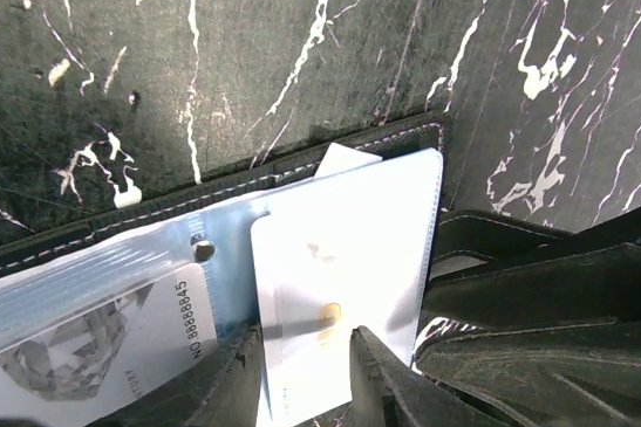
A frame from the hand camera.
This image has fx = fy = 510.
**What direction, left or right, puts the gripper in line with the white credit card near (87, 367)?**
left

